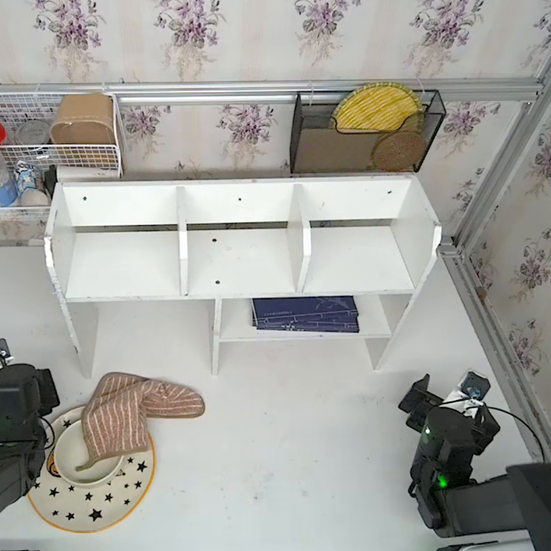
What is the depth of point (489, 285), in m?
1.20
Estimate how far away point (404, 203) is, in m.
0.86
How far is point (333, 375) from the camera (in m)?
1.00
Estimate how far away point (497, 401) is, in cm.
95.9
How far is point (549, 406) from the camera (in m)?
1.01
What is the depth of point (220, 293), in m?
0.82
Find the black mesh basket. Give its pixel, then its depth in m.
(319, 147), 0.974 m
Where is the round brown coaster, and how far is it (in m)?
(399, 150), 0.989 m
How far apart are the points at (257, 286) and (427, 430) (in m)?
0.32
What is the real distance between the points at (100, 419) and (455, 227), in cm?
96.0
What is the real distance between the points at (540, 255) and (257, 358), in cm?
60.8
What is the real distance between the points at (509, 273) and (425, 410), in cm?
50.2
